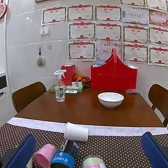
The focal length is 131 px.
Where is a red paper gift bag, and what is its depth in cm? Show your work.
Position in the image: (113, 76)
Edge pixels: (90, 69), (137, 70)
Span in pixels = √((137 − 90)² + (70 − 69)²) = 47 px
Actual span ≈ 42.8 cm
Depth = focal length × actual span ÷ span in pixels = 131 × 42.8 ÷ 47 = 119.3 cm
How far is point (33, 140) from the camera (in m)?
0.108
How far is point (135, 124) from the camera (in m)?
0.613
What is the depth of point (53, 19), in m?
1.180
